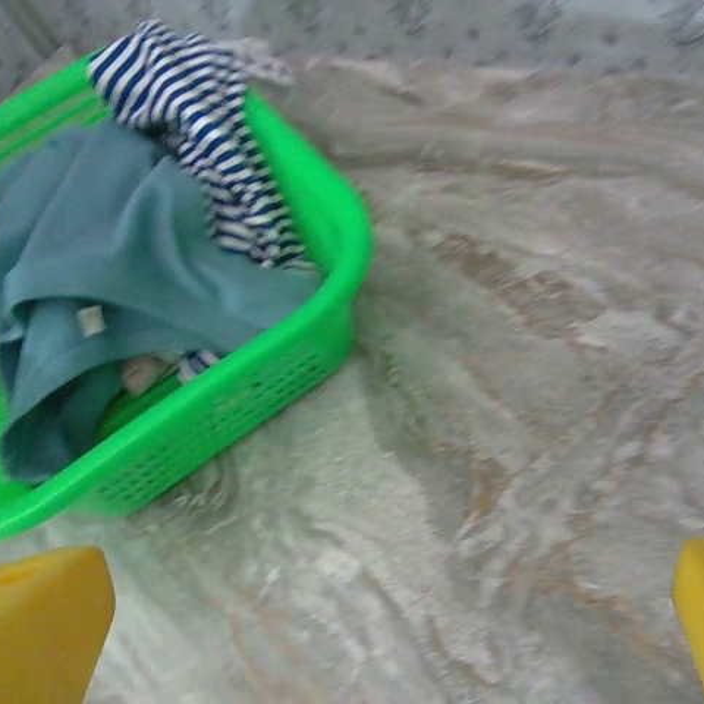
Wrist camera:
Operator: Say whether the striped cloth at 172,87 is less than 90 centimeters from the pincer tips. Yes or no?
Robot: yes
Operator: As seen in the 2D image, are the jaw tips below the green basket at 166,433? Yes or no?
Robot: yes
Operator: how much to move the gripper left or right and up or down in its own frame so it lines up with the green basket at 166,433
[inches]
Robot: left by 4.1 inches / down by 3.0 inches
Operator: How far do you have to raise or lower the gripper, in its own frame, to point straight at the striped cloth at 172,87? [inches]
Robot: up by 2.8 inches
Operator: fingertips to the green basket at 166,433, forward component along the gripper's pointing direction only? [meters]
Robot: 0.157 meters
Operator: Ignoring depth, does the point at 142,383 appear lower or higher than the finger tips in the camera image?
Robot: higher
